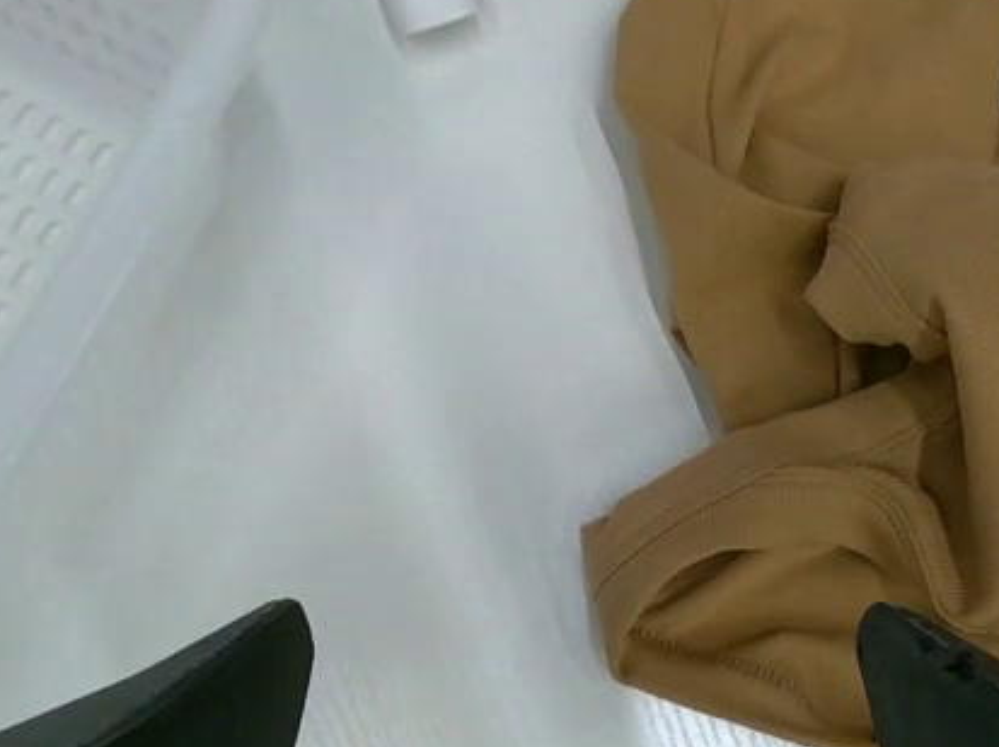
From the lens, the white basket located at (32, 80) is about 309 mm away.
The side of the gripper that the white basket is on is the left.
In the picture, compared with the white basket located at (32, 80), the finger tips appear lower.
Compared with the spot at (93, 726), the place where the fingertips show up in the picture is higher.
